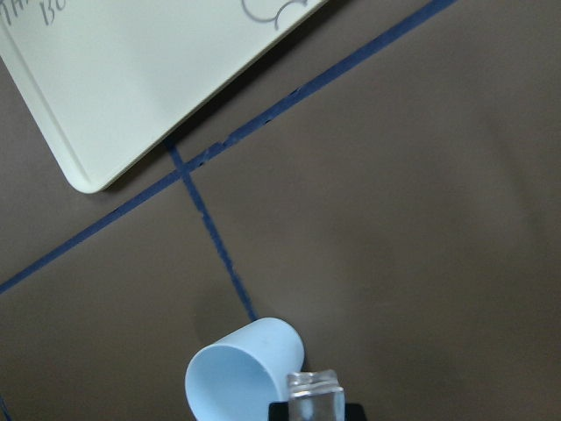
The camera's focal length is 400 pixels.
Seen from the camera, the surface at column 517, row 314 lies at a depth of 11 inches.
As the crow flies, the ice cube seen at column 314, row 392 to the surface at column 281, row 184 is 8 inches.
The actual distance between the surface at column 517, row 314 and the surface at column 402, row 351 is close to 3 inches.
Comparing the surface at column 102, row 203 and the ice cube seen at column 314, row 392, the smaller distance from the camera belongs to the ice cube seen at column 314, row 392.
